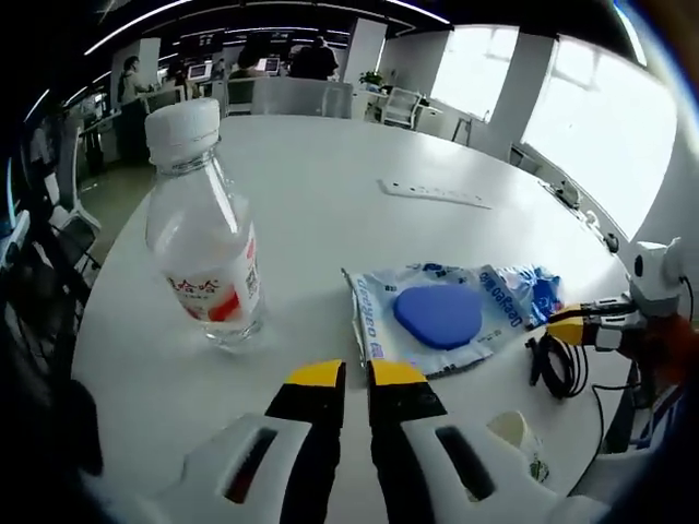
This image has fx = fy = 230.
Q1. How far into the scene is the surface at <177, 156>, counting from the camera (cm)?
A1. 5.9 cm

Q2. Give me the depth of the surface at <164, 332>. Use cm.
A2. 15.1 cm

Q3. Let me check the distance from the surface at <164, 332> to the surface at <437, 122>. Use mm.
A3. 3688 mm

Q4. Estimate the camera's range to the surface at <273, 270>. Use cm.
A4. 23.2 cm

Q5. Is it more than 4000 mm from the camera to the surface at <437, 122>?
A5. Nope

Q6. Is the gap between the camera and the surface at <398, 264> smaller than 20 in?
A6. Yep

